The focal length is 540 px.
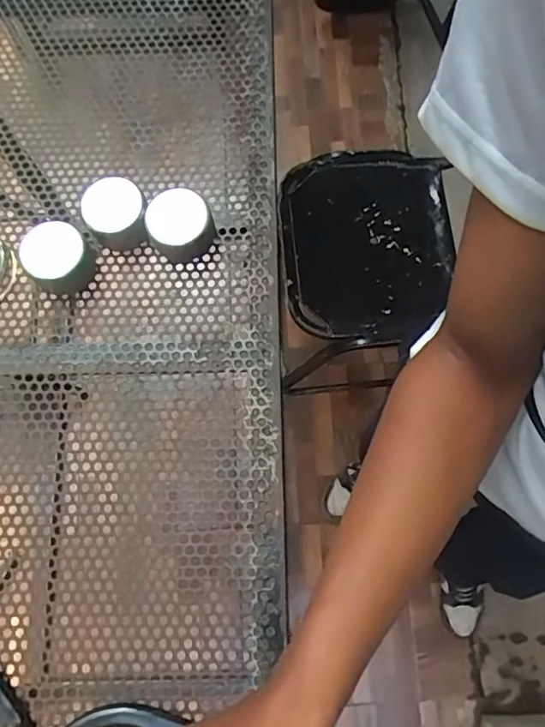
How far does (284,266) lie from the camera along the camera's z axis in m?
0.980

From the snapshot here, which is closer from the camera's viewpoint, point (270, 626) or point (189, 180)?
point (270, 626)

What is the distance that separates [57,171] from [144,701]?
659 millimetres

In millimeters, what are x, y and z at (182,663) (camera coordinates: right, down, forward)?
(-98, 327, 595)

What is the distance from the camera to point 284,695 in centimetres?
29.0

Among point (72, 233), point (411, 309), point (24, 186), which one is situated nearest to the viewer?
point (72, 233)

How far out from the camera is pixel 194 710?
22.76 inches

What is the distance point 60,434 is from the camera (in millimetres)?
650

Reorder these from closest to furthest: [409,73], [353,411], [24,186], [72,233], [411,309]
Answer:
[72,233] → [24,186] → [411,309] → [353,411] → [409,73]

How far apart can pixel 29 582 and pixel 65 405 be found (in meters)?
0.203

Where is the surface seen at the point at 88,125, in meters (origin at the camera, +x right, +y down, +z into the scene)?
(-0.248, -0.321, 0.734)

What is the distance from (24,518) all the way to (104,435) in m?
0.129

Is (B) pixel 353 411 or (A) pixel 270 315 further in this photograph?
(B) pixel 353 411

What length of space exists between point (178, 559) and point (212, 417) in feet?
0.544

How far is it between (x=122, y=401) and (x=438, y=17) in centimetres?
206.7

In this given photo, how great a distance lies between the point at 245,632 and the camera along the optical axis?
59.7 cm

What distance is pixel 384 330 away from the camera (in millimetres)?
963

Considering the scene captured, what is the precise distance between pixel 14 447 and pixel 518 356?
0.568m

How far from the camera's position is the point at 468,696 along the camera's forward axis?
123.2 cm

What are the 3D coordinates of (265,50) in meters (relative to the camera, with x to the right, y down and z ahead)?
(-0.011, -0.466, 0.810)

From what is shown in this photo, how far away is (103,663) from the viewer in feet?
1.971

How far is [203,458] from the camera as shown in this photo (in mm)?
643

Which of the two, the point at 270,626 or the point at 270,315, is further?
the point at 270,315
